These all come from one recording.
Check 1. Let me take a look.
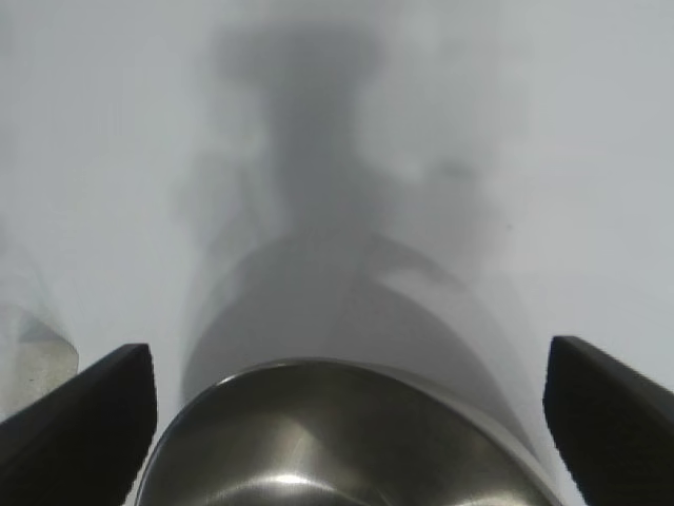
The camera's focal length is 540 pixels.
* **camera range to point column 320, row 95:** 32.9 centimeters
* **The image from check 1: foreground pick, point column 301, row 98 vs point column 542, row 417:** point column 542, row 417
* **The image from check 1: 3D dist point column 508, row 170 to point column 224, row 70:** 19.3 centimeters
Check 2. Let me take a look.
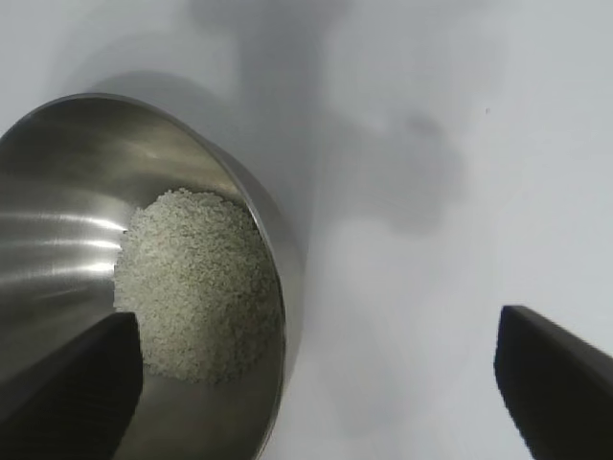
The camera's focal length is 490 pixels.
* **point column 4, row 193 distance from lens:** 26.4 centimeters
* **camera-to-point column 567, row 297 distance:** 25.6 centimeters
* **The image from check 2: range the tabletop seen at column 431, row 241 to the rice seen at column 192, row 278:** 15.4 centimeters
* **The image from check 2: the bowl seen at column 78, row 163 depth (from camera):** 28.4 centimeters
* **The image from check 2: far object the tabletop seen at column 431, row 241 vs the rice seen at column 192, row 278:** the rice
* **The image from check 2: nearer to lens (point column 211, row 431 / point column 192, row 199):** point column 211, row 431
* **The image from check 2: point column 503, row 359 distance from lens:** 11.9 centimeters
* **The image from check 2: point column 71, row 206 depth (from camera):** 30.0 centimeters
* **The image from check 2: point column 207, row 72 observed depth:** 32.6 centimeters
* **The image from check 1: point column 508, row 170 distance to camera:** 28.6 centimeters
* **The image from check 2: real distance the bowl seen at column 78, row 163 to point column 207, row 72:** 10.1 centimeters
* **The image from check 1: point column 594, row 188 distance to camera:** 27.1 centimeters
